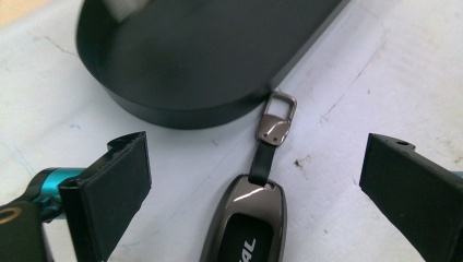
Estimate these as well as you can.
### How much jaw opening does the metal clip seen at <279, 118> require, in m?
0.019 m

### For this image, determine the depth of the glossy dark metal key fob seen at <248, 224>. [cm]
12.5 cm

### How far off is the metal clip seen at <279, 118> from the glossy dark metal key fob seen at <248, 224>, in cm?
7.4 cm

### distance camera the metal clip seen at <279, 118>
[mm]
164 mm

